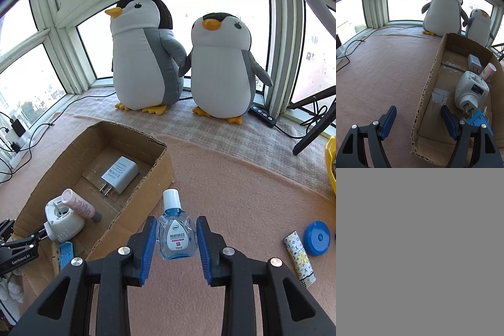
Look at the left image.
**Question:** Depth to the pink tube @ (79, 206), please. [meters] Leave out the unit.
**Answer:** 0.167

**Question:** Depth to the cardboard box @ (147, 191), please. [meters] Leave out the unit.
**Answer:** 0.172

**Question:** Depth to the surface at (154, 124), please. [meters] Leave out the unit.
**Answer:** 0.324

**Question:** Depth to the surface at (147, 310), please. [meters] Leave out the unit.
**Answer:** 0.130

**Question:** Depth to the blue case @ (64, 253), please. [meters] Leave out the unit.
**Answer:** 0.173

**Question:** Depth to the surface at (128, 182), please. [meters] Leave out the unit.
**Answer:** 0.224

